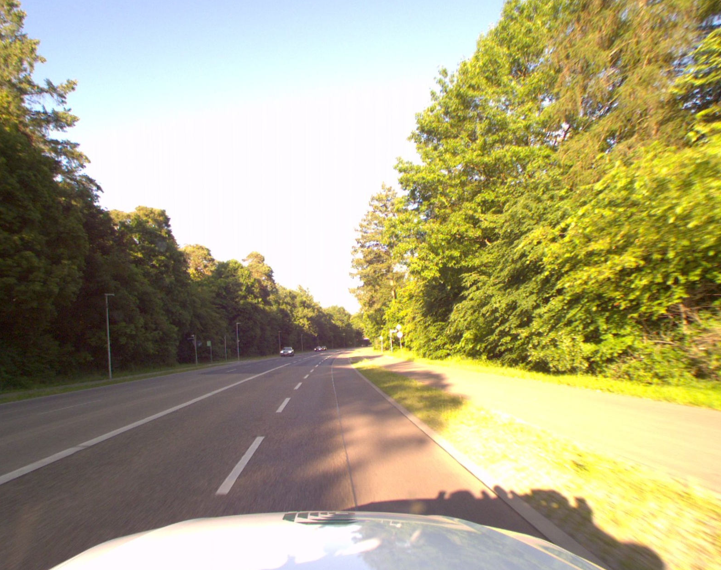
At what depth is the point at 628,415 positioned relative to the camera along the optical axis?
8874 mm

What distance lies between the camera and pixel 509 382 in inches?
641

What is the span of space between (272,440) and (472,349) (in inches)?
1031

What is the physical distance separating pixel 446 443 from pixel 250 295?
6827cm

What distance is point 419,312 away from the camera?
3853 centimetres

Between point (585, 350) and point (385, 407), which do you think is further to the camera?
point (585, 350)

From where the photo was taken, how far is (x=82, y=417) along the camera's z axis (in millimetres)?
9628

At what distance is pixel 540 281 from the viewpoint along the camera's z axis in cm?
1737

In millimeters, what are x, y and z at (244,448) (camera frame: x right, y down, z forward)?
(-1819, 2506, 6485)

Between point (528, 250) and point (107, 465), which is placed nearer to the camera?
point (107, 465)

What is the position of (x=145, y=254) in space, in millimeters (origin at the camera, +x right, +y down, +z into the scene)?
(-21554, -2973, 42631)

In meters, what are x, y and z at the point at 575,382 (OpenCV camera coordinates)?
(6.54, 3.05, 14.25)

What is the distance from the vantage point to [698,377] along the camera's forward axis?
14241 mm

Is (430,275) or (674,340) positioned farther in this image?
(430,275)

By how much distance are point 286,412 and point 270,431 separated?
2555mm

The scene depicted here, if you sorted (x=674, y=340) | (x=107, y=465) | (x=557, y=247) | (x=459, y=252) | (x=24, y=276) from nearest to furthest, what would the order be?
(x=107, y=465) → (x=557, y=247) → (x=674, y=340) → (x=24, y=276) → (x=459, y=252)

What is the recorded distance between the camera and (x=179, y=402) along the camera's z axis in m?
12.5

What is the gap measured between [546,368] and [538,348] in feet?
7.52

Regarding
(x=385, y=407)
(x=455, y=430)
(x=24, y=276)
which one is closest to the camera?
(x=455, y=430)

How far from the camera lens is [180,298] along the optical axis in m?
44.8

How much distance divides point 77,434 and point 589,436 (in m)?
8.95

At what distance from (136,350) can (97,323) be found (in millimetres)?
7563

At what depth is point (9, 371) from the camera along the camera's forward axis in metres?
19.6
